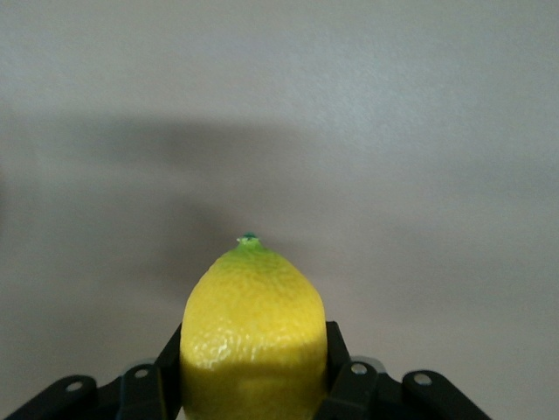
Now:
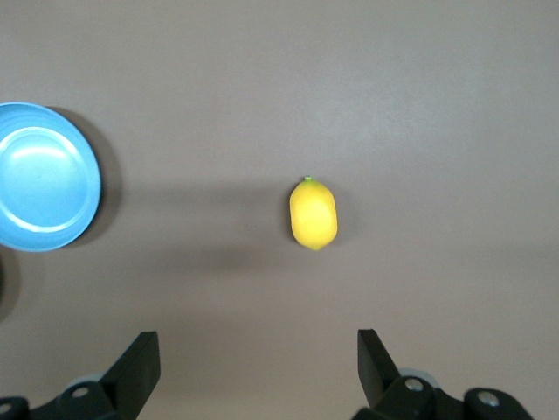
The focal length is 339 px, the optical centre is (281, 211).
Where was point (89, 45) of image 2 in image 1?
out of view
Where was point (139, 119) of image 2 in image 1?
[14, 80]
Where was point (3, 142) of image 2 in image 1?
out of view
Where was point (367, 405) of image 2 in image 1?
on the gripper
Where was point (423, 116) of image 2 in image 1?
[536, 135]
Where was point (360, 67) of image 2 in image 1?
[443, 30]
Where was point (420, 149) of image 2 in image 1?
[519, 190]
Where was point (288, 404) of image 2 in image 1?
out of view
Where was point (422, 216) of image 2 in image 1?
[498, 297]
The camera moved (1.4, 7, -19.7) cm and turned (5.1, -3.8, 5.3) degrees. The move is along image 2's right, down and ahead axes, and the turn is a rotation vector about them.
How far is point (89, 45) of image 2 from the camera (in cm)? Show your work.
In image 1: out of view, so can't triangulate
Depth by eye ~ 43.4 cm
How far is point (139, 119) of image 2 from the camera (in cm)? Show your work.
In image 1: (14, 80)
Lens distortion: small
Corrected for the turn = (14, 80) rotated by (-5.1, 3.8, -5.3) degrees = (46, 141)
Parallax in x = 46 - 139 = -93 px
Pixels from centre = 46 - 281 = -235 px
Depth = (focal length * move right - pixels from centre * move ahead) / parallax = (339 * 1.4 - (-235) * (-19.7)) / (-93) = (474.6 - 4629.5) / (-93) = -4154.9 / (-93) = 44.7 cm
